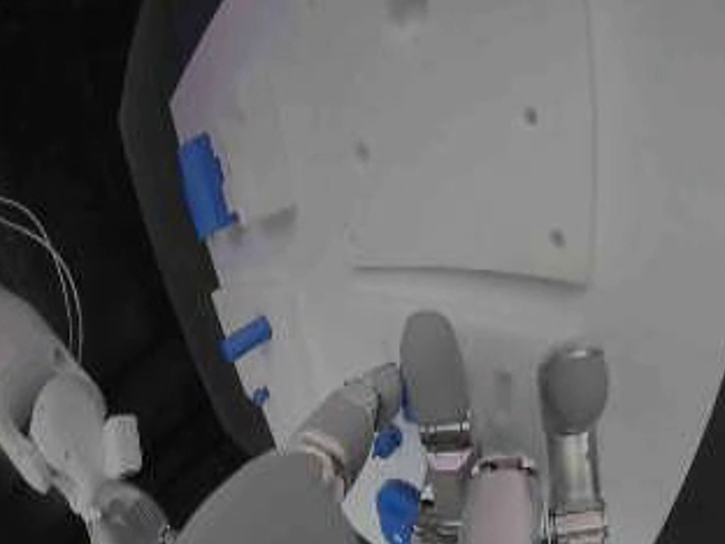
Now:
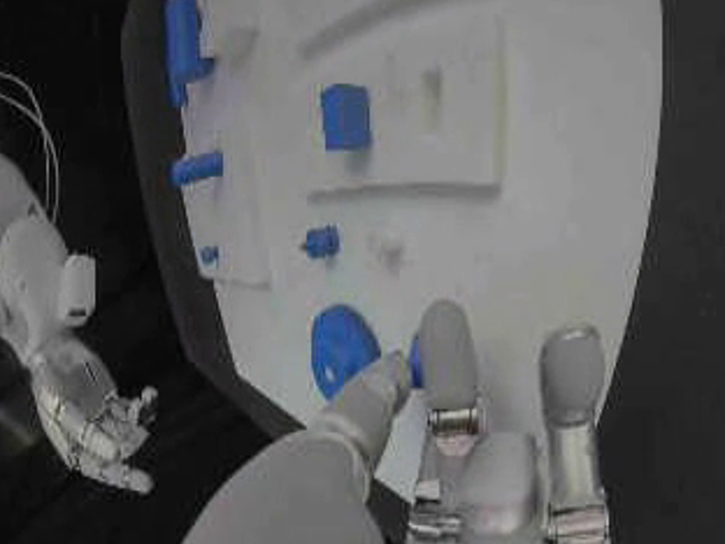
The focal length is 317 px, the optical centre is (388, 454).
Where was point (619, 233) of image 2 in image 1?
[647, 514]
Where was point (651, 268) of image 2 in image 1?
[668, 534]
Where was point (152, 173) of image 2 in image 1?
[173, 270]
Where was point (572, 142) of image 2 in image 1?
[623, 449]
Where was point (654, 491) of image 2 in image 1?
out of view
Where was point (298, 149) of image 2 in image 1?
[357, 349]
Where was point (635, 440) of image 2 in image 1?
out of view
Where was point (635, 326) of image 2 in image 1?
out of view
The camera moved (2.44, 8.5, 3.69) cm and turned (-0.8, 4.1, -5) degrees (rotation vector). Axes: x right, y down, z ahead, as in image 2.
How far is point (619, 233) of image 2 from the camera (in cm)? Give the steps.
Same point in image 1: (647, 514)
Lens distortion: too large to triangulate
Estimated depth ≈ 7.7 cm
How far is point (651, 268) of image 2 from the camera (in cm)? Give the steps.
Same point in image 1: (668, 534)
Lens distortion: too large to triangulate
Estimated depth ≈ 7.5 cm
